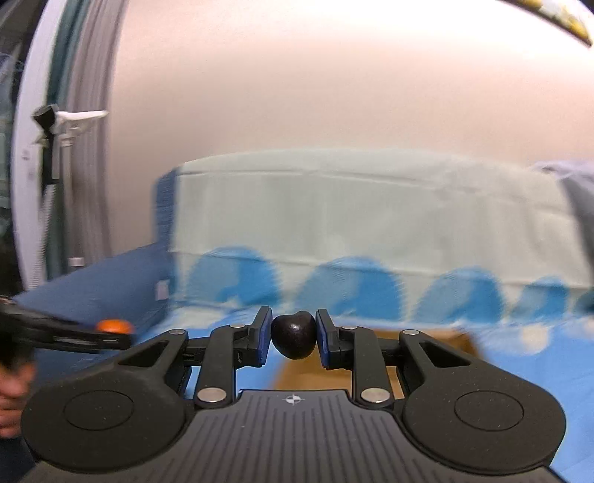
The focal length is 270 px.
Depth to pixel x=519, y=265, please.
57.1cm.

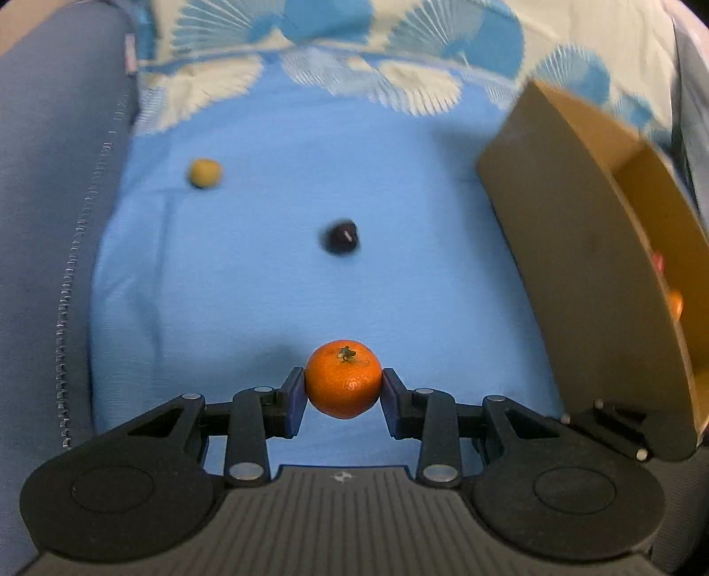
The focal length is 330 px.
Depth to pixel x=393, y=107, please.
35.5cm.

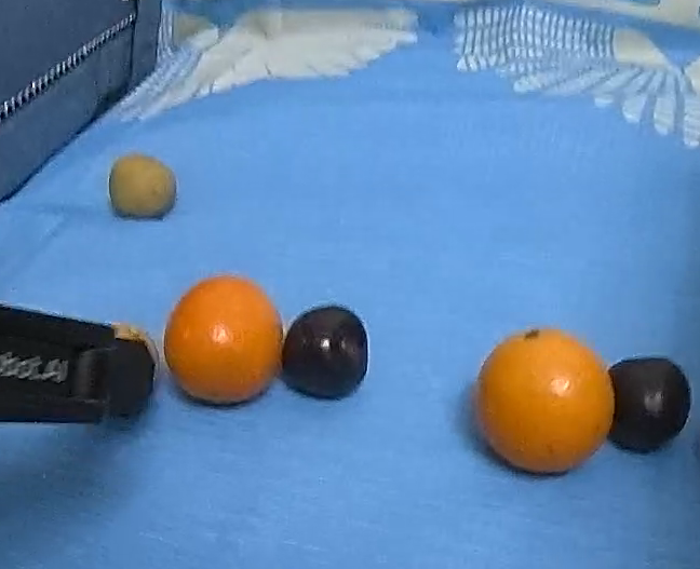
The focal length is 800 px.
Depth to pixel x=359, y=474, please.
22.1cm.

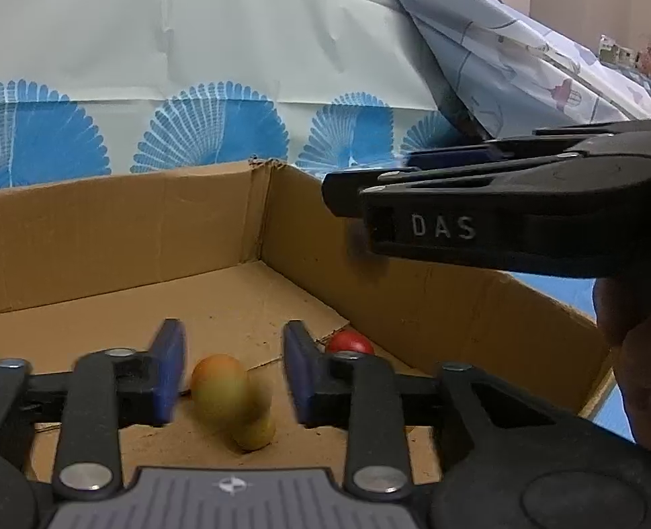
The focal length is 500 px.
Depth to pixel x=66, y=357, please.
31.8cm.

